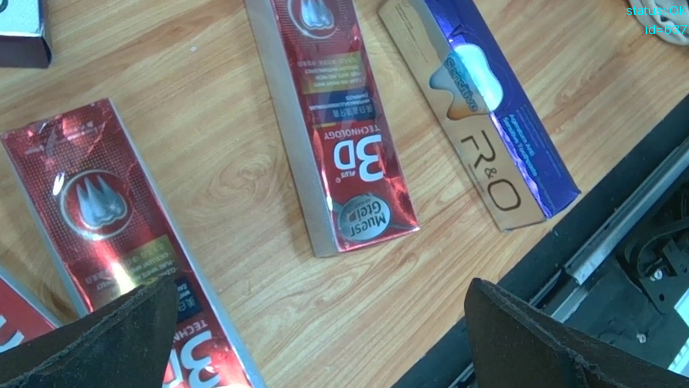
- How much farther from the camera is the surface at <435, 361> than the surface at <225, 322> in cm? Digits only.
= 9.9
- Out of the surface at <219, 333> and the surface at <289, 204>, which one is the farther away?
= surface at <289, 204>
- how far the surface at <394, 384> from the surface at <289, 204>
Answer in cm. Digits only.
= 13.6
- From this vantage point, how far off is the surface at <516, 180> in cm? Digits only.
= 37.0
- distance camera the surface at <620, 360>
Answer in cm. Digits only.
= 9.3
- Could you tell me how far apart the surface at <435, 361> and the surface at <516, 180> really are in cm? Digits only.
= 13.8
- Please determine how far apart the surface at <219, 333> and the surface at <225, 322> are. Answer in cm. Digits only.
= 0.7
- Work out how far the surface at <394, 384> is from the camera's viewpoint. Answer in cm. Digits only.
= 34.7
